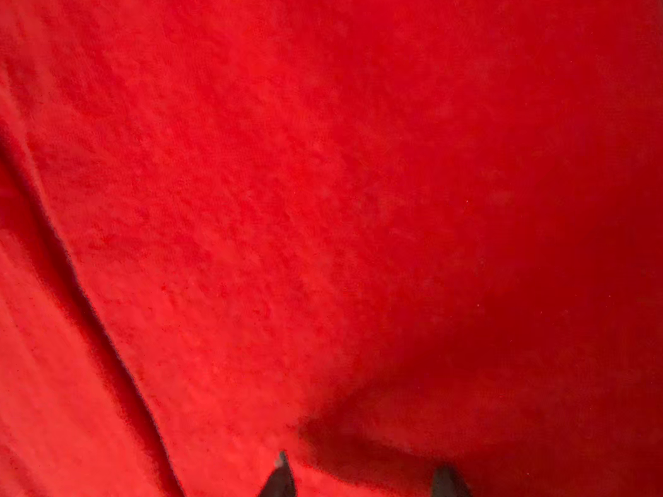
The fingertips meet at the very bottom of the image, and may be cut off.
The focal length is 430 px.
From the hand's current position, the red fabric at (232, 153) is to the left.
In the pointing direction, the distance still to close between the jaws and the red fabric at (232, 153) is 2.3 cm.
